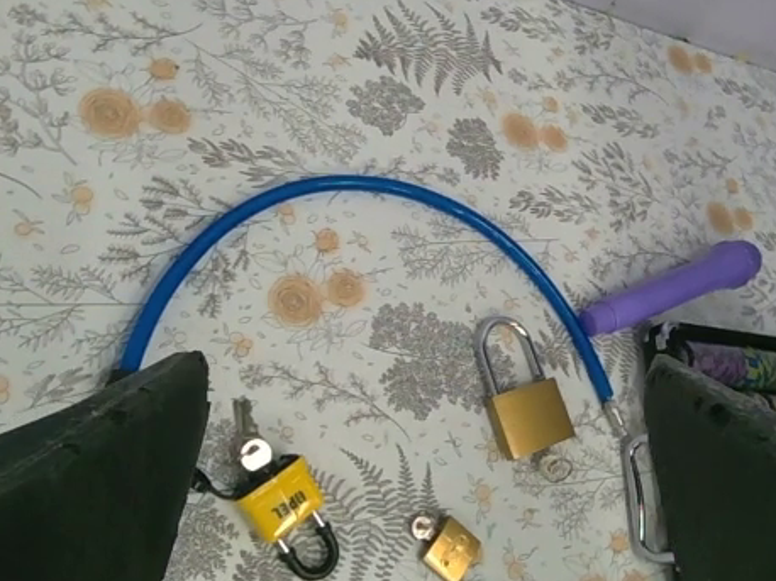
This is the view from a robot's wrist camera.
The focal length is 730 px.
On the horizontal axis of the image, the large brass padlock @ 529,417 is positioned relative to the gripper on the right.
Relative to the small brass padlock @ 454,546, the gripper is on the left.
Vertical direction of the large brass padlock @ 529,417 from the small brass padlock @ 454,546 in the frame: up
